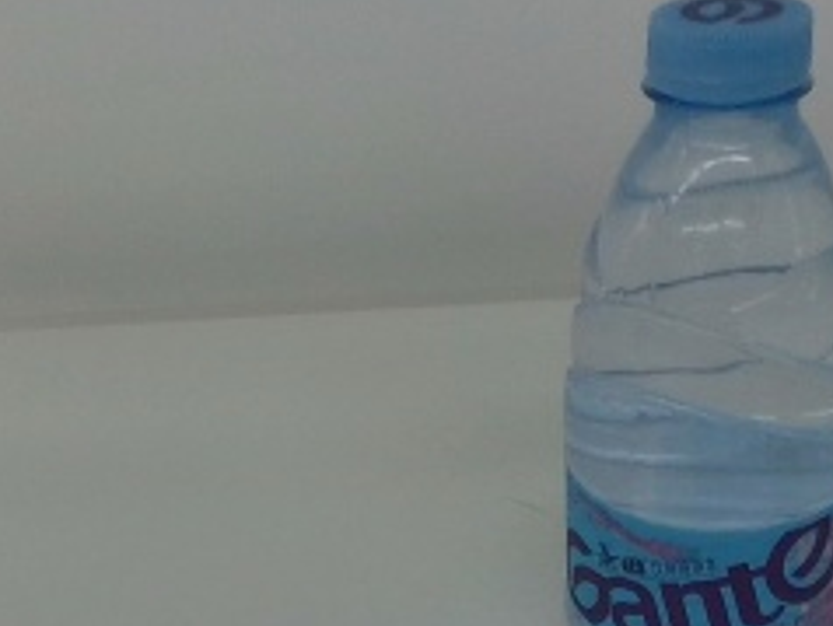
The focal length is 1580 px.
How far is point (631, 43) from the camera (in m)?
0.610
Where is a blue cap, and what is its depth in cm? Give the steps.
Position in the image: (729, 40)
Opposite edges: (649, 47), (810, 47)
Size in pixels = 810 − 649 = 161 px
Physical size ≈ 3.0 cm
Depth = focal length × physical size ÷ size in pixels = 1580 × 3.0 ÷ 161 = 29.4 cm
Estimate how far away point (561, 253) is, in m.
0.653
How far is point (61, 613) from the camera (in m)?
0.446
